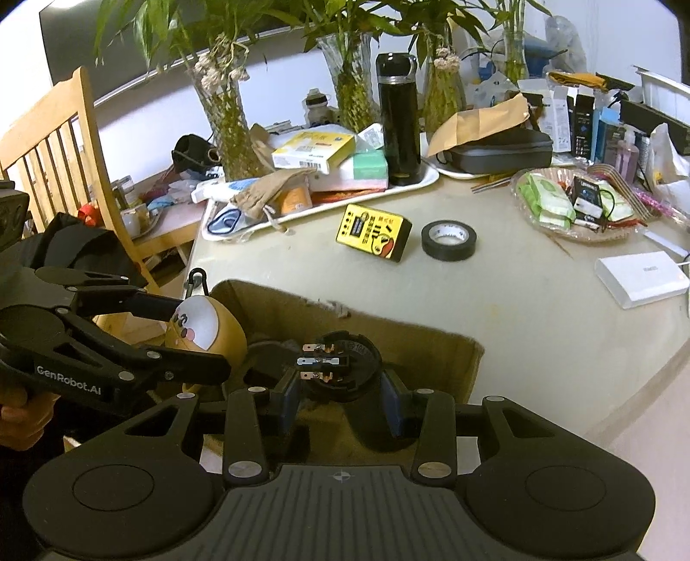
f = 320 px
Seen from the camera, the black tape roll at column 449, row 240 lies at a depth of 410 mm.
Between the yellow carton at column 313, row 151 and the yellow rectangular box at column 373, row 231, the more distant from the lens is the yellow carton.
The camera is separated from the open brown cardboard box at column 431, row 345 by 222 mm.
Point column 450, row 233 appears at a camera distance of 415 mm.
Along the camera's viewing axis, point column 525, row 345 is 276 mm out.
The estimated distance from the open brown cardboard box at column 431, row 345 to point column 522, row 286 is 187 mm.
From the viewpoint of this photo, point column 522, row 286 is 332 mm away.
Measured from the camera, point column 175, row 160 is 773 mm away.
